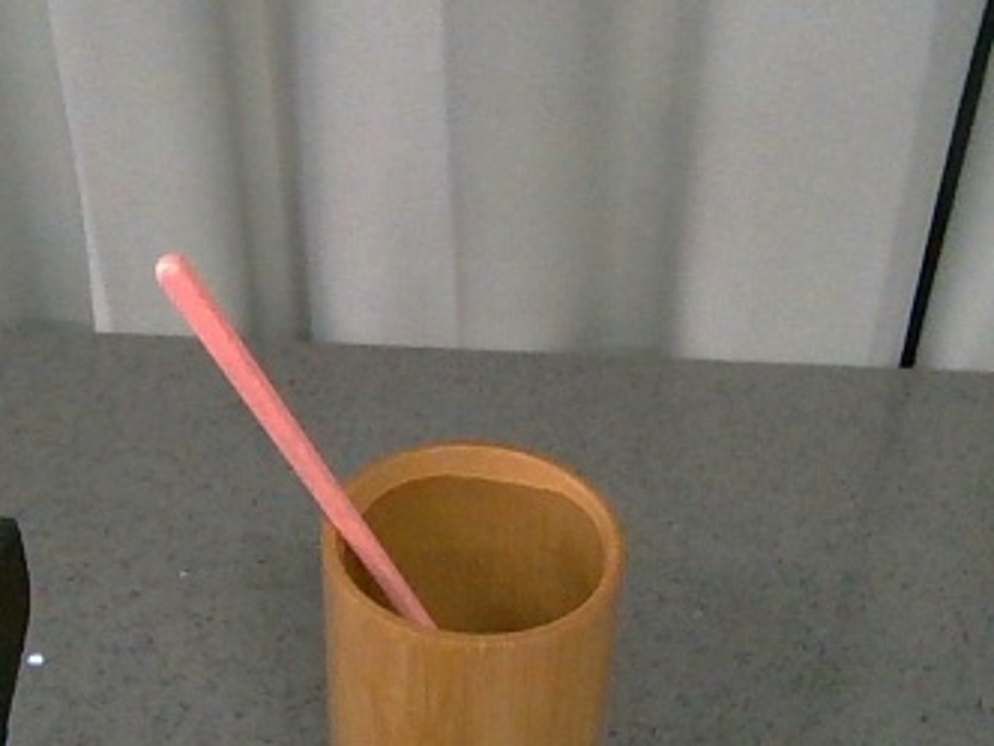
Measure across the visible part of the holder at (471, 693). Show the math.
Real size ≈ 7.6 cm
Edges: (327, 699), (606, 699)
Size in pixels = 606 - 327 = 279 px
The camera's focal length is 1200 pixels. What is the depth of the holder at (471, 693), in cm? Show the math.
Distance = focal length * real size / size in pixels = 1200 * 7.6 / 279 = 32.7 cm
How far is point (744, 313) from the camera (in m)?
0.63
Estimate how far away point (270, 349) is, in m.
0.65
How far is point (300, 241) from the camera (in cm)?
66.9
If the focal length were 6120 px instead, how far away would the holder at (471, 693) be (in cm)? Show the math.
Distance = focal length * real size / size in pixels = 6120 * 7.6 / 279 = 166.7 cm
